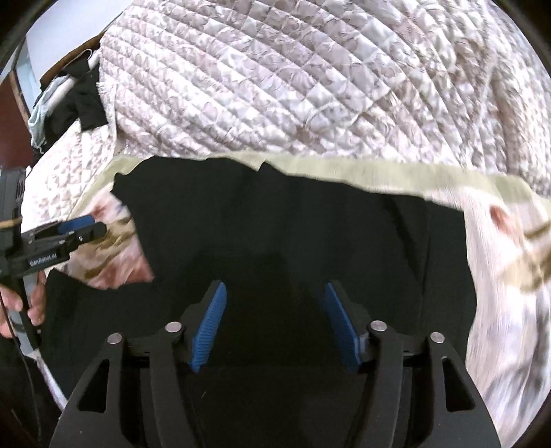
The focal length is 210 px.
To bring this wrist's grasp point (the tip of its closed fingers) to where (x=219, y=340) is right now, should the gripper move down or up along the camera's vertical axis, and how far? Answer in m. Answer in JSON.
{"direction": "down", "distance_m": 0.054}

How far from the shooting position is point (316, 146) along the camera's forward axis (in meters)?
0.33

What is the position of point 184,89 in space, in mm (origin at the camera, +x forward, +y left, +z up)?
(309, 169, 269)

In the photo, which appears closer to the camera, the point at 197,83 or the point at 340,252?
the point at 340,252

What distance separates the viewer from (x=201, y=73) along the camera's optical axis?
28.9 cm

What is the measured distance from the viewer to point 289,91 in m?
0.28

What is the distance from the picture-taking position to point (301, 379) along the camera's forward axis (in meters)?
0.13

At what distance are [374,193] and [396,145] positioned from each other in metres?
0.15

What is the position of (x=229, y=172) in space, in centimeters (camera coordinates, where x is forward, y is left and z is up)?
(27.5, 6.1, 7.9)

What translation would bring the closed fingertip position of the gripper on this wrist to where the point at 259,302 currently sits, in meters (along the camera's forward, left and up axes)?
(0.042, 0.013, -0.023)

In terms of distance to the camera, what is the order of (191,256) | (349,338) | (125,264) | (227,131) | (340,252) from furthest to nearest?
1. (227,131)
2. (125,264)
3. (191,256)
4. (340,252)
5. (349,338)

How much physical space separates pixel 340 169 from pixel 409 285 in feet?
0.61

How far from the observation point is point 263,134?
0.34 m

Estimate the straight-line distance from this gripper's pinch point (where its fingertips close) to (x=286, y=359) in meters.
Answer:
0.06

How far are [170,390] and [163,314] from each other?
0.15 meters

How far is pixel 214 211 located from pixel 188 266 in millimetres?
70

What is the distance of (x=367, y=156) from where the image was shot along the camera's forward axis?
11.68 inches

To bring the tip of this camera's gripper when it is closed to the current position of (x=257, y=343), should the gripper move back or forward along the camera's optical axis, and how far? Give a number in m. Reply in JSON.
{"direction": "forward", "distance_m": 0.021}

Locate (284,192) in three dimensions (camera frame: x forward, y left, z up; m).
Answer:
(0.233, -0.012, 0.043)

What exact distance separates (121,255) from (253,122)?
0.30 meters

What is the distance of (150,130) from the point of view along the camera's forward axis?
0.38 metres

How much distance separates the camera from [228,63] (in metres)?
0.27

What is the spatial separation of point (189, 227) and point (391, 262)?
0.708ft

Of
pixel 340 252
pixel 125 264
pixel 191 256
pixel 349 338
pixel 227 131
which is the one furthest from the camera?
pixel 227 131

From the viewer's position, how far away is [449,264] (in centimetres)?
15.5

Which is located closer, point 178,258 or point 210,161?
point 178,258

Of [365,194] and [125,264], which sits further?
[125,264]
